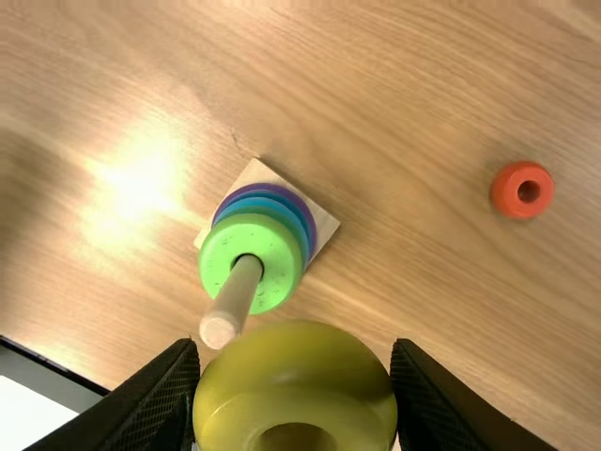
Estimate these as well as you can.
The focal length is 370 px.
Q: Distance of point (246,197) from the lens? No need to be exact.
A: 24 cm
Q: Point (114,281) and point (213,250): which of them is farther from the lens?
A: Point (114,281)
Q: farther from camera: point (32,407) than point (161,113)?
A: Yep
Q: At what distance from the camera does point (370,49) appear? No need to be exact.
A: 27 cm
Q: How far is point (208,152) from where the picture was taken? No need to be exact.
A: 29 cm
Q: How far apart are point (114,281) and point (161,113) in real space, point to point? No need to be exact.
A: 15 cm
